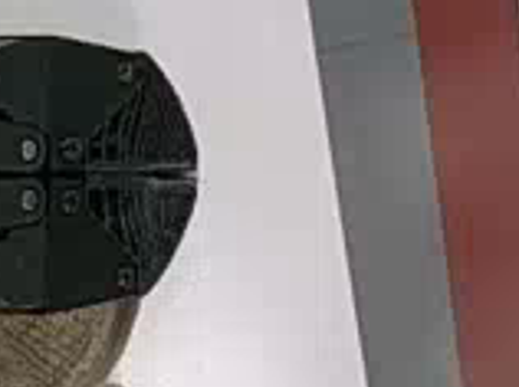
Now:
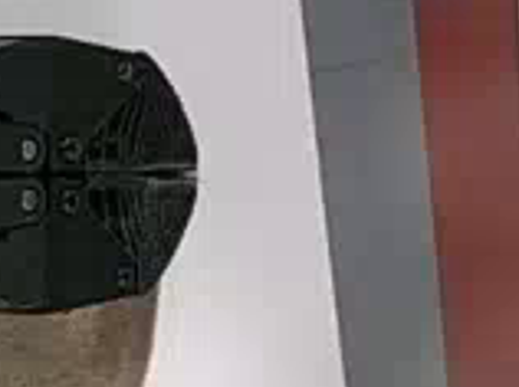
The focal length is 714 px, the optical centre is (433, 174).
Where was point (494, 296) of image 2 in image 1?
[503, 279]
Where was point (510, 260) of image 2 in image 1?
[518, 241]
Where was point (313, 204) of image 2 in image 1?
[323, 164]
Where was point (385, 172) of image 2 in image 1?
[389, 154]
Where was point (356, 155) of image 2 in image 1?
[358, 138]
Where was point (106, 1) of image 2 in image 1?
out of view
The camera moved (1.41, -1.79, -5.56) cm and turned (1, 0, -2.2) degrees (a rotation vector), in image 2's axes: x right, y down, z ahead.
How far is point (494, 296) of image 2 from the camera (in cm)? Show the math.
Match in image 1: (503, 279)
Lens distortion: small
With the camera's turn undone = (503, 279) rotated by (-1, 0, 2.2) degrees = (499, 294)
Disparity in x = 499 - 494 = 5 px, too small to triangulate
Depth by eye ~ 270.7 cm
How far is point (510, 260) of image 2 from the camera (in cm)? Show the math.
Match in image 1: (518, 241)
Lens distortion: small
With the camera's turn undone = (518, 241) rotated by (-1, 0, 2.2) degrees = (515, 257)
Disparity in x = 515 - 510 = 5 px, too small to triangulate
Depth by eye ~ 283.4 cm
